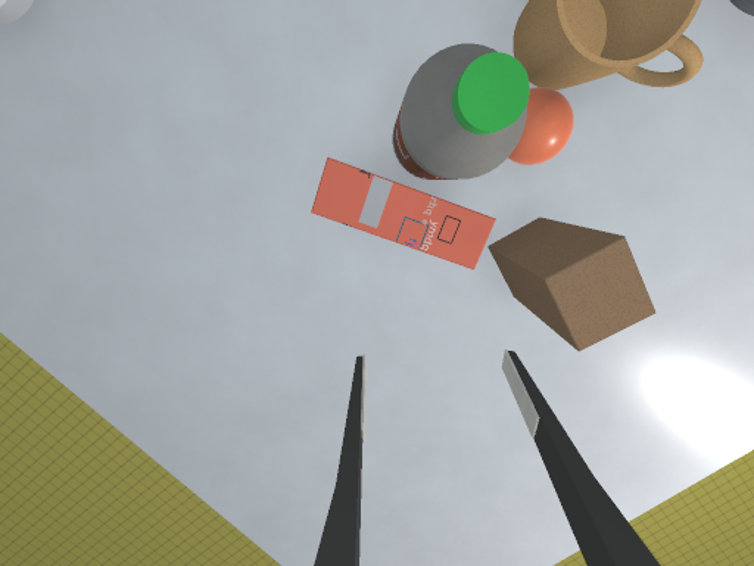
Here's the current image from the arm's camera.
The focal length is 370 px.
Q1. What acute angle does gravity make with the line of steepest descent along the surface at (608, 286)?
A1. 90°

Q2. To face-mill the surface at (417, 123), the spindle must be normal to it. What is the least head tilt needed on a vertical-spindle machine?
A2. 58°

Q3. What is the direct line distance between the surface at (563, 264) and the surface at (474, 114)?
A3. 12.4 centimetres

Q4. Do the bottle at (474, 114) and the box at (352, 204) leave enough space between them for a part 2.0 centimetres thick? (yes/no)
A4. no

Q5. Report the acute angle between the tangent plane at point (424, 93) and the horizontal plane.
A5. 58°

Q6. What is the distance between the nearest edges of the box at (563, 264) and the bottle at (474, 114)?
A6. 7.5 centimetres

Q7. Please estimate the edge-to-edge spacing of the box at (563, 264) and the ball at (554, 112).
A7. 4.9 centimetres

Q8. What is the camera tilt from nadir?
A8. 16°

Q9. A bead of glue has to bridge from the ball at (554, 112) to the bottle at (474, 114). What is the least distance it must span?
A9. 1.3 centimetres

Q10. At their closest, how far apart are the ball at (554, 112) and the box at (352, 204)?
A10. 5.5 centimetres

